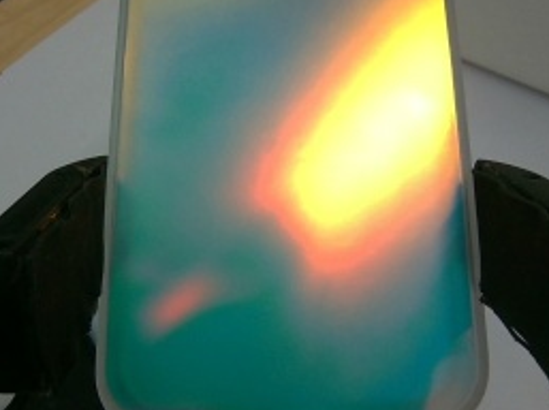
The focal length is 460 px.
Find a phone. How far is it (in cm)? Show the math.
Position in the image: (291, 310)
Edges: (110, 169), (466, 169)
Apparent size = 466 - 110 = 356 px
True size ≈ 6.4 cm
Distance from the camera = focal length * true size / apparent size = 460 * 6.4 / 356 = 8.3 cm
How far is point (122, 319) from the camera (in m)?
0.077
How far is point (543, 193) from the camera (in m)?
0.072
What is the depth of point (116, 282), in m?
0.078
